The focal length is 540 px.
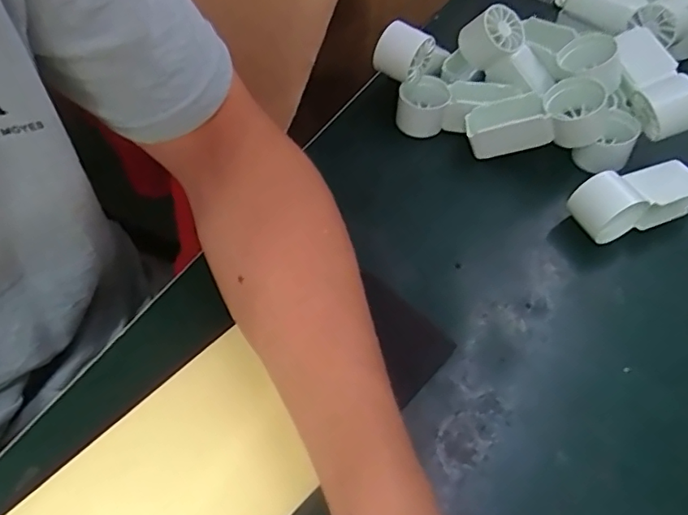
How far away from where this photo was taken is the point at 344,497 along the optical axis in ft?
0.777

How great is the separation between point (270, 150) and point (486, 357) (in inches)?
7.00

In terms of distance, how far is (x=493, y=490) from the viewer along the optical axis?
0.298m

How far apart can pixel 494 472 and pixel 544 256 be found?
14.7cm

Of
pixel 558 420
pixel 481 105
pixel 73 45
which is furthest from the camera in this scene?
pixel 481 105

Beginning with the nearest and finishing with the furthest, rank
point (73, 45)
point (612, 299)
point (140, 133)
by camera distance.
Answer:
point (73, 45) < point (140, 133) < point (612, 299)

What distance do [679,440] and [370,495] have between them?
193 mm

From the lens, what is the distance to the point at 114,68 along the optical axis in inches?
9.67

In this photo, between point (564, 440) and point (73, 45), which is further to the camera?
point (564, 440)

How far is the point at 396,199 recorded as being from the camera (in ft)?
1.355

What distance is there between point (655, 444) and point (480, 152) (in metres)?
0.218

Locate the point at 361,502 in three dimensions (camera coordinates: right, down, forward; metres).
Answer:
(0.006, 0.098, 0.229)

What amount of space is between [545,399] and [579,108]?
0.211 metres

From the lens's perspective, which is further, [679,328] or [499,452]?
[679,328]

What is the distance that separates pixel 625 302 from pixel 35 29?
36.5 centimetres

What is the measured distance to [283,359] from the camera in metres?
0.277

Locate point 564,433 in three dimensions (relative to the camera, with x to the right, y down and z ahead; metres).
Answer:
(0.119, 0.095, 0.313)

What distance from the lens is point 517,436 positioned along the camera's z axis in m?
0.312

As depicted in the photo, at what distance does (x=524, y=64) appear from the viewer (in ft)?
1.359

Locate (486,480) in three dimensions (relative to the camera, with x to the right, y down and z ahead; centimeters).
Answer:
(7.4, 11.6, 30.0)

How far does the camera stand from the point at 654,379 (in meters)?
0.330

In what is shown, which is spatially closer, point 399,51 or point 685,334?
point 685,334

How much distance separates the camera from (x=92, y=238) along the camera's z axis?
326 millimetres
